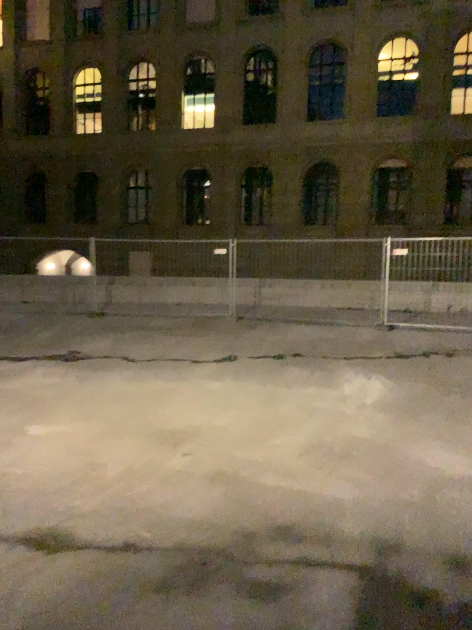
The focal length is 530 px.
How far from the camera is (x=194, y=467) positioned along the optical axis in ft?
13.1

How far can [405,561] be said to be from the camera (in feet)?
8.92

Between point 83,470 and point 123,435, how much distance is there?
2.40ft

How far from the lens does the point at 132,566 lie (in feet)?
8.93

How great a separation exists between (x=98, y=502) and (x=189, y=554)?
89 cm

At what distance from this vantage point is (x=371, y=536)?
297 centimetres

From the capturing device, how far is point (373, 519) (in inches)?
125

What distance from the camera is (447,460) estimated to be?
4.02 meters

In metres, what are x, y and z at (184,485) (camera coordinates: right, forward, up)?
(-0.36, 3.70, -1.24)

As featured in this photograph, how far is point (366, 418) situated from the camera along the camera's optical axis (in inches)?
195

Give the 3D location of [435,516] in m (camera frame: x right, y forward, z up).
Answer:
(1.21, 3.18, -1.26)

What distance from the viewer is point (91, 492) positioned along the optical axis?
3582 mm

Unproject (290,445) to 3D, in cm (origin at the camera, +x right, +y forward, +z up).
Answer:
(46, 445, -116)

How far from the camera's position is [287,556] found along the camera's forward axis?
110 inches

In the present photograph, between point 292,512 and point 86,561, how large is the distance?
1.25 meters
